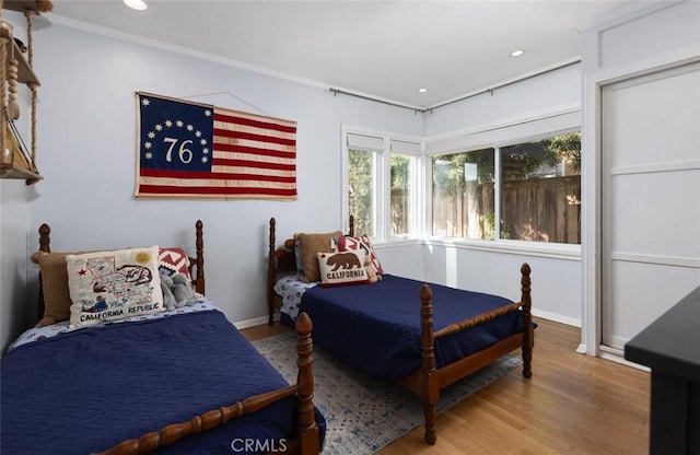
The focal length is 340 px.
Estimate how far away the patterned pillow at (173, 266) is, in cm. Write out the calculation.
Edge pixels: (159, 264), (190, 264)
True size ≈ 23.8 cm
Size in the image = 190 - 159 = 31 px
Distance from the camera = focal length * true size / size in the image = 340 * 23.8 / 31 = 261.0 cm
